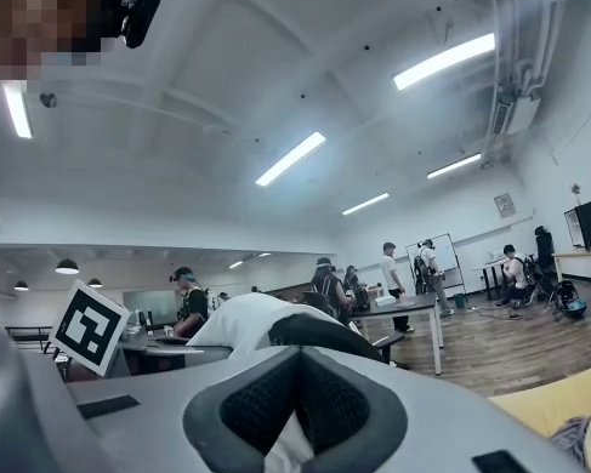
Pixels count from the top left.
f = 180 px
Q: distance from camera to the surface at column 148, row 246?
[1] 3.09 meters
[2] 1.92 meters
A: 1
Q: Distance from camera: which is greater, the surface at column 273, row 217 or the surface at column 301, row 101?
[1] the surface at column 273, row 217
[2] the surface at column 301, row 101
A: 1
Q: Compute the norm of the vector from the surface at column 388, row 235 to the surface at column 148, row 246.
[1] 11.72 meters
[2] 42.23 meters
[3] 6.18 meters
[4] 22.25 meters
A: 3
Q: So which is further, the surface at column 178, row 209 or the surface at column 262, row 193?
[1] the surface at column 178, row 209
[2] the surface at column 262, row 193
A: 2
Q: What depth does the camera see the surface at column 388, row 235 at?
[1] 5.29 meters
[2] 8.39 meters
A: 1
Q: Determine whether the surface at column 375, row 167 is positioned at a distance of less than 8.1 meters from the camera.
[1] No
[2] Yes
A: 2
